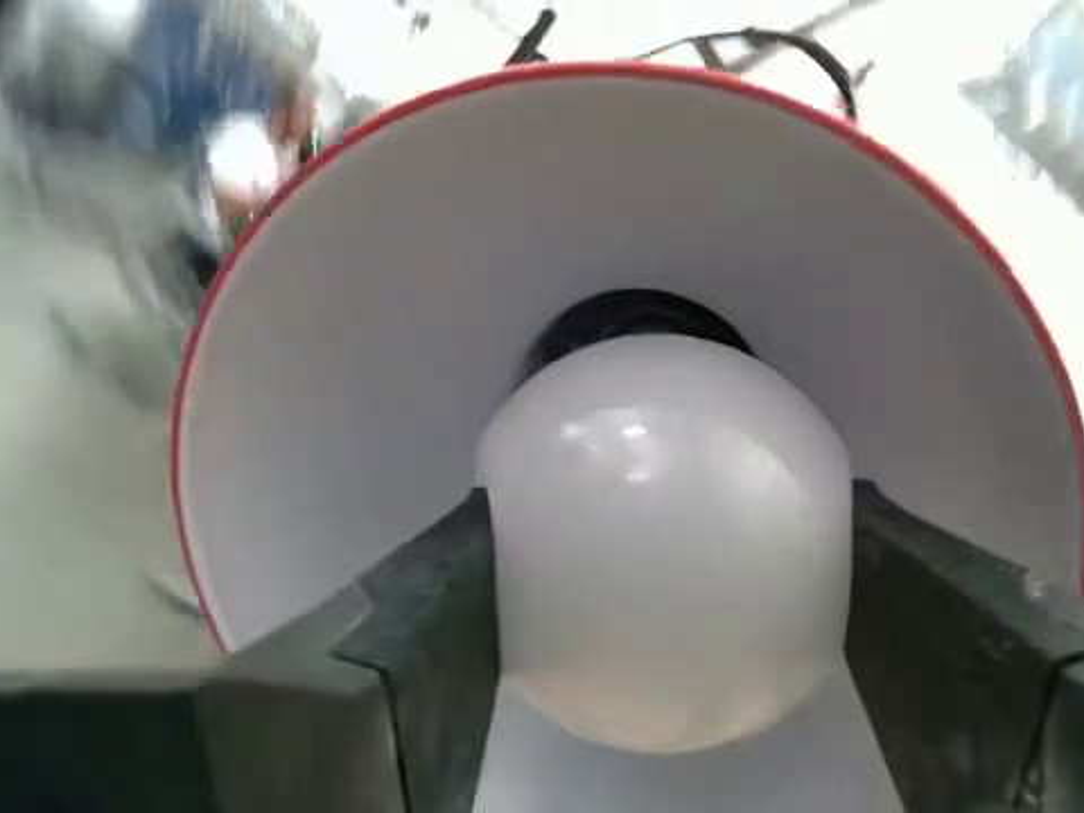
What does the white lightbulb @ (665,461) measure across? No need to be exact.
~5 cm.
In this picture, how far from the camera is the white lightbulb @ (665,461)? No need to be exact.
~9 cm.
